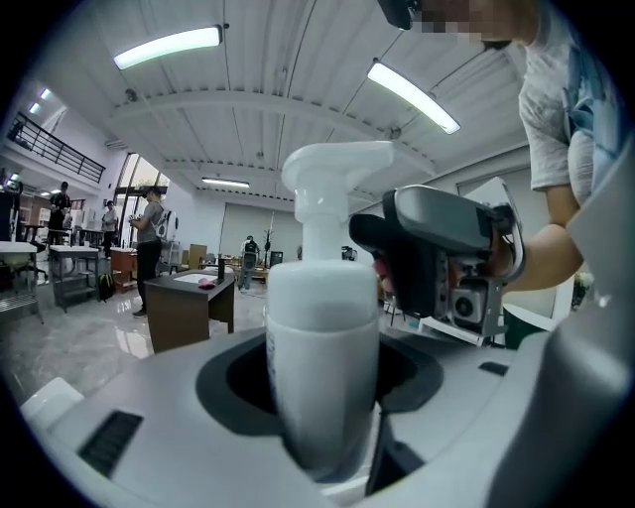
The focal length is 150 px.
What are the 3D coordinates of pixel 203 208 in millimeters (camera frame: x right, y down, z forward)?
(-3769, -1434, 4141)

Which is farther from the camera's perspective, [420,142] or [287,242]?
[287,242]

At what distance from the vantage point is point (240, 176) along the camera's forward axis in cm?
301.5

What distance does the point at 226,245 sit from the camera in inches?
173.28

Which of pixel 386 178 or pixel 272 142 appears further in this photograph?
pixel 386 178

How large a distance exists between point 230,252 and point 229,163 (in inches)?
107.68

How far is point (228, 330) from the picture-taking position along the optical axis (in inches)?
56.23

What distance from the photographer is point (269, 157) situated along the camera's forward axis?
2.65m

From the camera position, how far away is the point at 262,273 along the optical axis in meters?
4.27

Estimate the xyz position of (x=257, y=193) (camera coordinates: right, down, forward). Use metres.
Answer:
(-2.013, -1.935, 4.583)

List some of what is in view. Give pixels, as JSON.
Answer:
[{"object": "bottle", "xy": [322, 327]}]

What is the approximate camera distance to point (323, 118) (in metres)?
1.47

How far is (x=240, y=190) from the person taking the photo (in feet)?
14.00

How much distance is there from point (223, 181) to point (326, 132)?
2.65 metres

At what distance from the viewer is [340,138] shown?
2034 millimetres

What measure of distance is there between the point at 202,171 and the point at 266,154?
164.8 cm

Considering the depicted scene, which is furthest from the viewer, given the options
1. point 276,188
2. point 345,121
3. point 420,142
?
point 276,188

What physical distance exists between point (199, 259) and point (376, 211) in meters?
5.58
